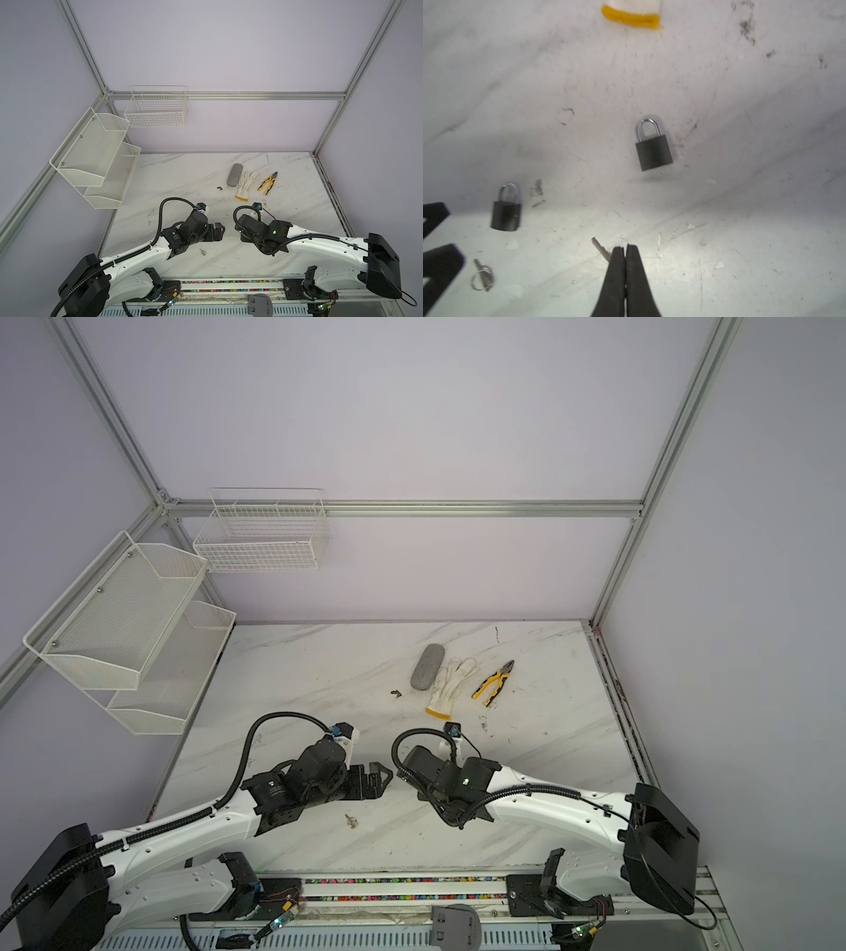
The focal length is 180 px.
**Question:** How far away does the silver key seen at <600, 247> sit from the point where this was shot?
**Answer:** 19.0 cm.

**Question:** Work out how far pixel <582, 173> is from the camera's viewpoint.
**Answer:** 19.9 cm.

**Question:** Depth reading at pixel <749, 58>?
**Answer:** 18.5 cm.

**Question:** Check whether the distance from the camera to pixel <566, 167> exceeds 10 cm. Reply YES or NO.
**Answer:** YES.

